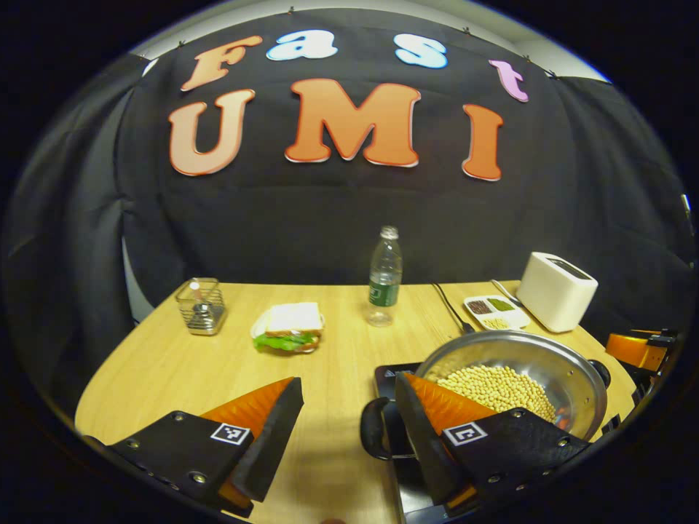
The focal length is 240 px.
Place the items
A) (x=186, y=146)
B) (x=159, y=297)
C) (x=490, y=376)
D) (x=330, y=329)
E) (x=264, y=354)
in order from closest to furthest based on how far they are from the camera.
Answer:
1. (x=490, y=376)
2. (x=264, y=354)
3. (x=330, y=329)
4. (x=186, y=146)
5. (x=159, y=297)

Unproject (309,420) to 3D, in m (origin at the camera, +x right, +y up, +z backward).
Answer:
(-0.053, -0.241, -0.241)

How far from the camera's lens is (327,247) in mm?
657

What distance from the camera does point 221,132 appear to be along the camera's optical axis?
0.487m

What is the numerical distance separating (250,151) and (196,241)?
372 millimetres

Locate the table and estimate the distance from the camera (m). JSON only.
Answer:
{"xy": [171, 370], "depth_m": 0.273}

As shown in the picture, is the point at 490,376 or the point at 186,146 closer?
the point at 490,376

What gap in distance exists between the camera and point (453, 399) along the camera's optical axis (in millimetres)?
92

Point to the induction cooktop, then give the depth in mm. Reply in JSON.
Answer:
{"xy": [388, 374], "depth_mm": 291}

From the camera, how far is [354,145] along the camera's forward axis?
0.530 m

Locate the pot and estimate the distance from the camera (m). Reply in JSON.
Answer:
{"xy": [520, 383], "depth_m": 0.219}

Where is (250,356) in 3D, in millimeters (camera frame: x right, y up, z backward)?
(-174, -188, -351)

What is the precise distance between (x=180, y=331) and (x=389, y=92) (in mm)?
827

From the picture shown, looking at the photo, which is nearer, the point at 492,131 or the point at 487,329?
the point at 487,329

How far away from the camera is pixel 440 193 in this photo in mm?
577

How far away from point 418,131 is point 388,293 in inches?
18.89

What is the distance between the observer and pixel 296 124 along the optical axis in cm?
49.8

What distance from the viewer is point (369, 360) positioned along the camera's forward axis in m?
0.362

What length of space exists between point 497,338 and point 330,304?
1.208 feet

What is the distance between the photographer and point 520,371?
0.240 m
